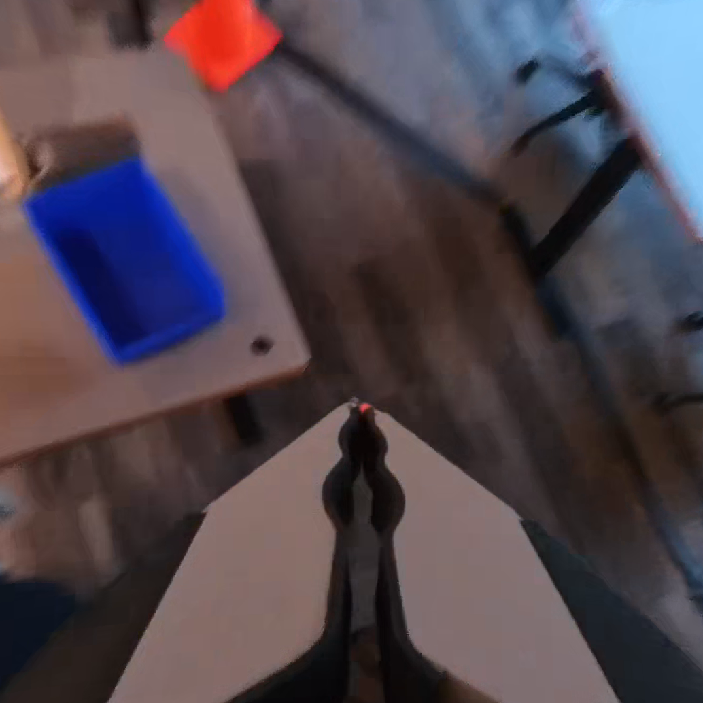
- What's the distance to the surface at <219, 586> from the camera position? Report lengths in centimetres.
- About 7.6 centimetres.
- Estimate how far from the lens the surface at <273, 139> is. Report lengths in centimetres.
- About 225.8 centimetres.
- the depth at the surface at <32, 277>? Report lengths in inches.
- About 41.0 inches.
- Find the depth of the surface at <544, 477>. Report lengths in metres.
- About 1.831 metres.
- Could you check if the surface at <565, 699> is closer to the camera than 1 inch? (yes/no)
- No.
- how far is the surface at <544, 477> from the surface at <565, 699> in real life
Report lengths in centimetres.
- About 193.2 centimetres.
